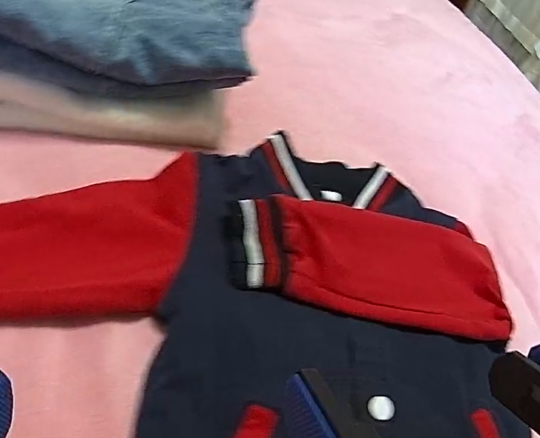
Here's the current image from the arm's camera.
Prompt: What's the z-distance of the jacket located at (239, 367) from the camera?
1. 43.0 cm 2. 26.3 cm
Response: 2. 26.3 cm

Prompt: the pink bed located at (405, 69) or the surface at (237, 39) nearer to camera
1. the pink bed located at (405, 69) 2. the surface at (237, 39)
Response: 2. the surface at (237, 39)

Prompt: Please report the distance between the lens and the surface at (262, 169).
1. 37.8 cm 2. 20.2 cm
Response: 1. 37.8 cm

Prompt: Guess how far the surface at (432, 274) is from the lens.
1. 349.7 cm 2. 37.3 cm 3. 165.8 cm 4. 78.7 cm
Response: 2. 37.3 cm

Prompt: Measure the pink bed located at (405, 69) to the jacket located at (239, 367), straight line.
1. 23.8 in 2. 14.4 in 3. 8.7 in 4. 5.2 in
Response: 1. 23.8 in

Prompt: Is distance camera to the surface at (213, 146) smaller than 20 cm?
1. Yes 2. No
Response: 2. No

